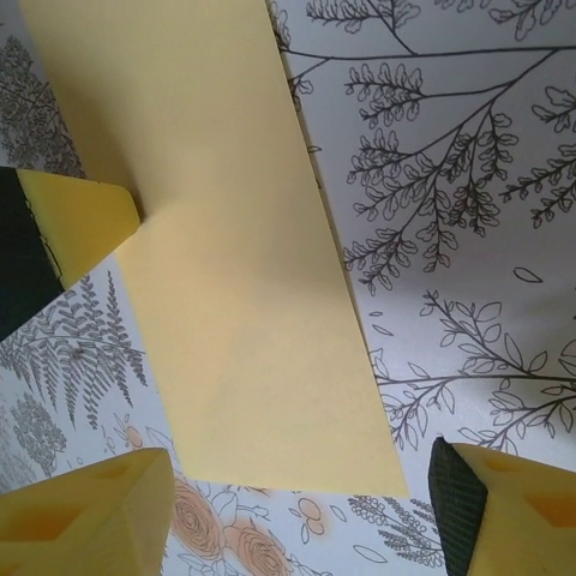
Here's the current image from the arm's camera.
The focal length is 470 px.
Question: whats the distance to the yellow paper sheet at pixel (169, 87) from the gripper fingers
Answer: 12 centimeters

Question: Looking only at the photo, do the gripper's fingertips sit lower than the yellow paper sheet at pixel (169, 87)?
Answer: yes

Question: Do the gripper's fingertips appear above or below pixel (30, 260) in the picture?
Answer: below

